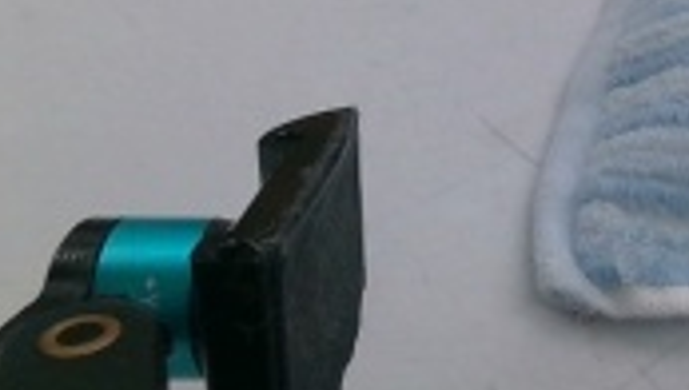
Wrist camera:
### How far does the camera sit from the spot at pixel (452, 81)?
21.5 centimeters.

### Let me know whether the spot at pixel (396, 5) is farther from the camera than 10 centimeters.
Yes.

### Does the spot at pixel (643, 169) fall at a range of less than 10 centimeters from the camera?
No.

### How far does the camera sit from the spot at pixel (392, 33)?
22.6 centimeters.

### What is the depth value of the spot at pixel (595, 57)?
22.1 centimeters.

